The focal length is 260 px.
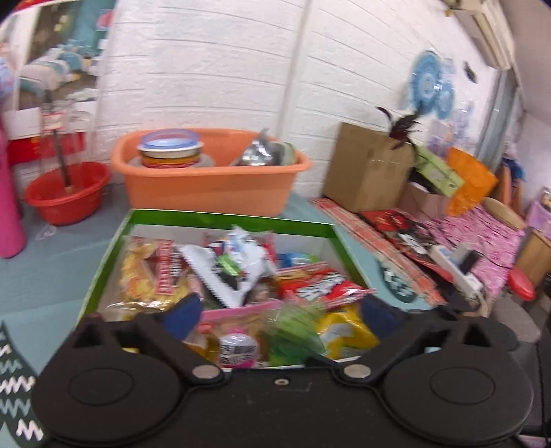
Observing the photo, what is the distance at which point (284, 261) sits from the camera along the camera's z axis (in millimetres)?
343

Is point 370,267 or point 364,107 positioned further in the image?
point 364,107

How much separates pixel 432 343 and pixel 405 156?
781mm

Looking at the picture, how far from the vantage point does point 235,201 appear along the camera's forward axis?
37.1cm

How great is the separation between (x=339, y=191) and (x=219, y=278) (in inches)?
24.11

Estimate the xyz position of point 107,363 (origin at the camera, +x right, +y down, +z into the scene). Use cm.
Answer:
(-4.9, 3.6, 5.3)

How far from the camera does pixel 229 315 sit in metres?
0.199

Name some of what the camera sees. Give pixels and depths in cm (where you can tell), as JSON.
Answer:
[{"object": "pink packet", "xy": [238, 312], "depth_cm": 20.1}, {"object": "green-rimmed cardboard box", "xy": [224, 217], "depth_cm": 31.7}, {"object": "brown carton", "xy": [364, 165], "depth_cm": 67.4}, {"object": "orange tub", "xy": [210, 182], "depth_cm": 32.6}, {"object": "red basin", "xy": [65, 196]}]

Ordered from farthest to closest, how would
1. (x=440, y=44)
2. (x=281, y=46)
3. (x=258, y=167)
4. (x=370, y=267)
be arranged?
(x=440, y=44), (x=281, y=46), (x=370, y=267), (x=258, y=167)

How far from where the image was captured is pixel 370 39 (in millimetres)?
576

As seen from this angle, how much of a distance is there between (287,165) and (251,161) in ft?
0.234

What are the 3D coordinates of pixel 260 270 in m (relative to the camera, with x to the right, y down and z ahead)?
(-0.023, 0.035, 0.261)

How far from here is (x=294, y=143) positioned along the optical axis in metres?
0.677

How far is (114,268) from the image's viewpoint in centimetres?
22.6

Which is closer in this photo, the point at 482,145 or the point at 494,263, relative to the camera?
the point at 494,263

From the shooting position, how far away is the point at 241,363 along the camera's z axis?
181mm

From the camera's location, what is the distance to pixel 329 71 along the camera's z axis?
0.590m

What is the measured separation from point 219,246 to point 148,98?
15.57 inches
